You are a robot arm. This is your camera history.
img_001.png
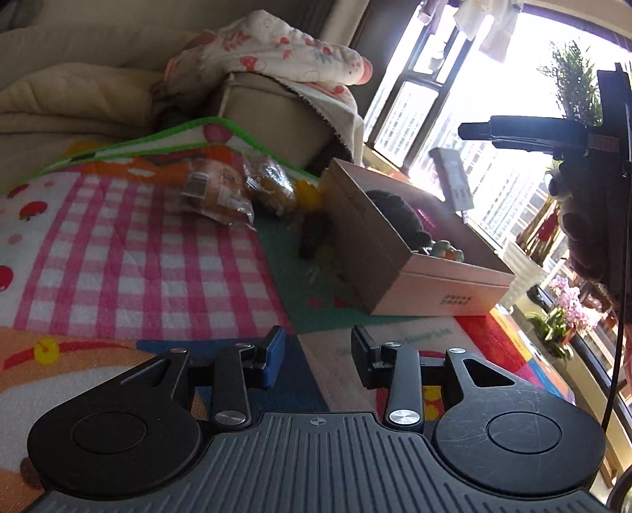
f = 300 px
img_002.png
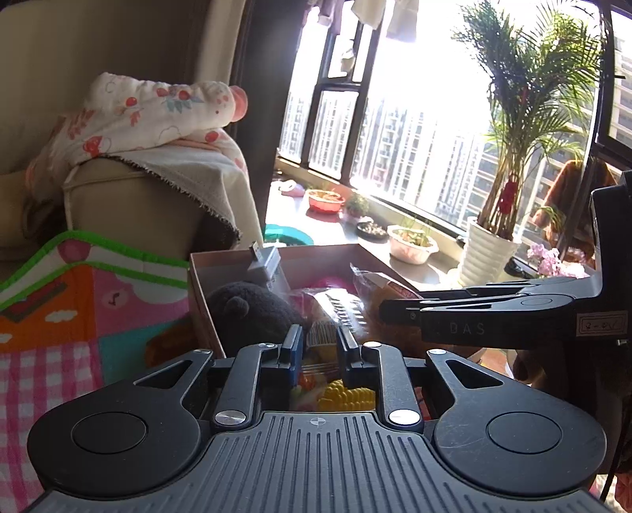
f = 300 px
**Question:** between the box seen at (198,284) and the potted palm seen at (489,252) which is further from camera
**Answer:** The potted palm.

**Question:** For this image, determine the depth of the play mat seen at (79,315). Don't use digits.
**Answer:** Two hundred twenty-five millimetres.

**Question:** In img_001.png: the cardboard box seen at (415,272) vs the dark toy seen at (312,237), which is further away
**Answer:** The dark toy.

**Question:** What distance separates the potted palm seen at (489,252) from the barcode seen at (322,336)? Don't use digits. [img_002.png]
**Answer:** One thousand four hundred eighty millimetres.

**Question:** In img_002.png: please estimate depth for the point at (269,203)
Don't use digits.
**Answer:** Two thousand three hundred ninety-three millimetres.

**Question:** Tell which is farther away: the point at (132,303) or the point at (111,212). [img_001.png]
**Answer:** The point at (111,212).

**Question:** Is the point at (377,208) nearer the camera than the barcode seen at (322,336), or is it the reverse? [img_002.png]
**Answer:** The barcode seen at (322,336).

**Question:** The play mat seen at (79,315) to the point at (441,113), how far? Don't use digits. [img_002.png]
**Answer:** Two thousand four hundred eleven millimetres.

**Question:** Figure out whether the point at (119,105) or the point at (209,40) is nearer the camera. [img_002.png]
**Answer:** The point at (119,105).

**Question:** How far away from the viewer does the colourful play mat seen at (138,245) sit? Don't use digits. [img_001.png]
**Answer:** Two hundred one millimetres.

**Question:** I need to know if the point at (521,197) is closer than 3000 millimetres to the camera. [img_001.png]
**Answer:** Yes.

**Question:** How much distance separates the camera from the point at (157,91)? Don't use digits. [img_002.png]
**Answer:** Three hundred fifty-four millimetres.

